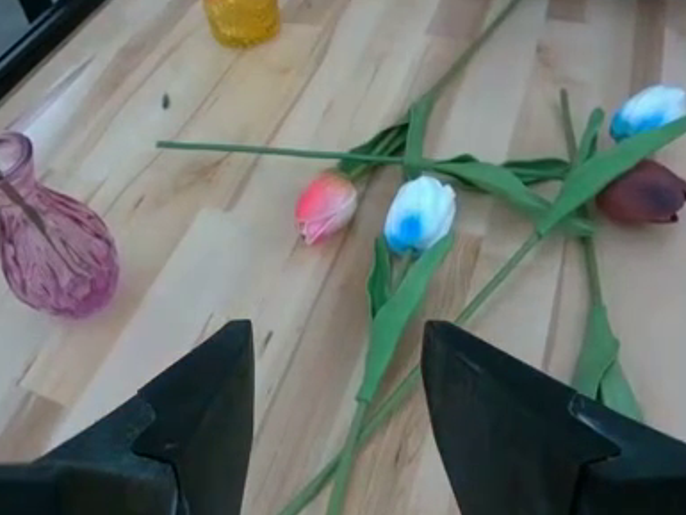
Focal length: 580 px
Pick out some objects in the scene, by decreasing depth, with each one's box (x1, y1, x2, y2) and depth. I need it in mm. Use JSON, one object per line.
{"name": "pink artificial tulip", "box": [296, 171, 358, 244], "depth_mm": 333}
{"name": "blue white artificial tulip", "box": [385, 176, 456, 253], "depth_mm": 318}

